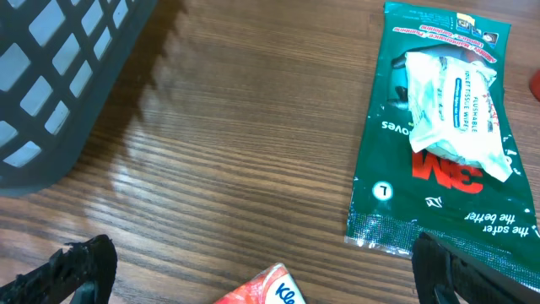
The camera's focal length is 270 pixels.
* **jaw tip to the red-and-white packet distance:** 9.5 cm
